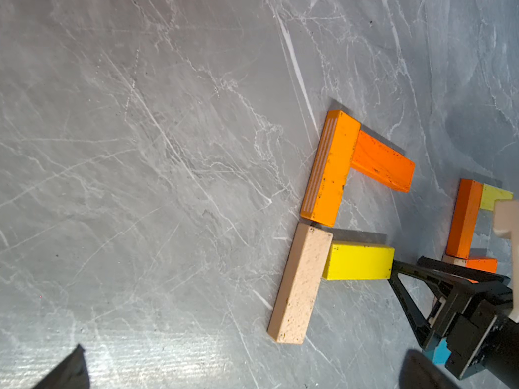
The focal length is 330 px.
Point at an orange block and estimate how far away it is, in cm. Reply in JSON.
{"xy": [378, 162], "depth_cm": 30.3}
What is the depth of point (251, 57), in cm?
23.8
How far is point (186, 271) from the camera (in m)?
0.228
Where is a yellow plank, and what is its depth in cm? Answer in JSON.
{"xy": [355, 261], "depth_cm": 29.9}
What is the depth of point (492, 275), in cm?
32.3
